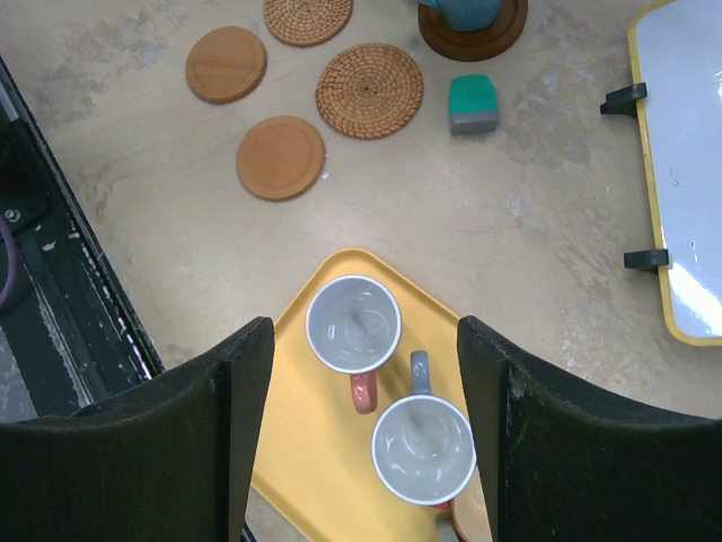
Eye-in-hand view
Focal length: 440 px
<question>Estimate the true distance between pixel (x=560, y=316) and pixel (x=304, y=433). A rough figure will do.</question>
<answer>10 inches.</answer>
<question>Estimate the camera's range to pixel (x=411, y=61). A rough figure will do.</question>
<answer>18 inches.</answer>
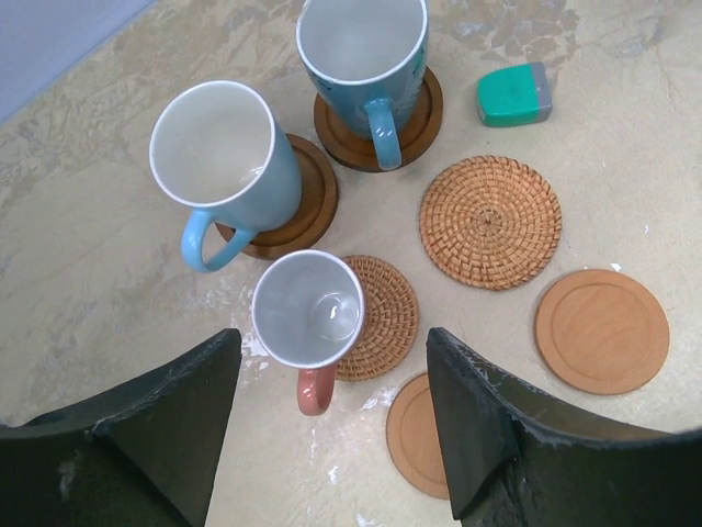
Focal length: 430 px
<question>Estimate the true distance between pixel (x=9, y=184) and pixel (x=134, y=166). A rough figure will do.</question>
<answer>5 inches.</answer>
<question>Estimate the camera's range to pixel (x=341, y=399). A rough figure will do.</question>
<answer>13 inches.</answer>
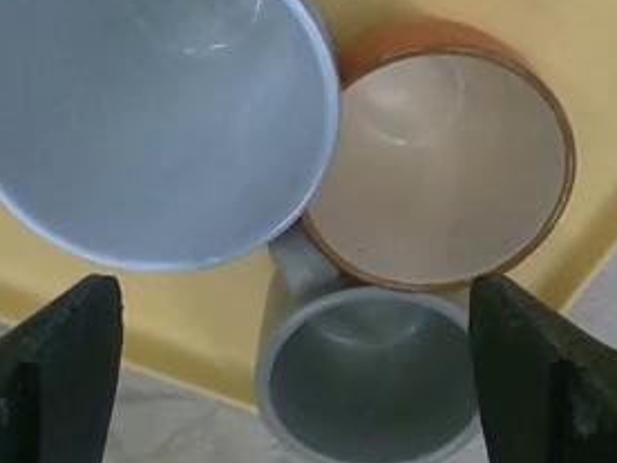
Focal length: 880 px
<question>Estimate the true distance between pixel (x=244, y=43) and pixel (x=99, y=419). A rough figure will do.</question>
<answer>5 inches.</answer>
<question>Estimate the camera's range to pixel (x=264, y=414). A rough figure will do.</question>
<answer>10 inches.</answer>
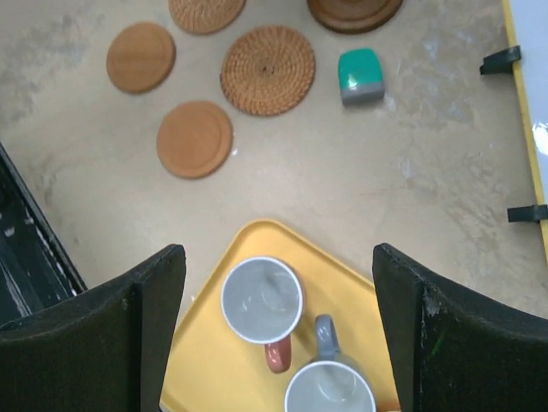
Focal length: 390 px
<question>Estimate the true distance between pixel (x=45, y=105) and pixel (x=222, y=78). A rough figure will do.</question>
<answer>10 inches.</answer>
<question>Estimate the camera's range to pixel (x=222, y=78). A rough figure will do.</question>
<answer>18 inches.</answer>
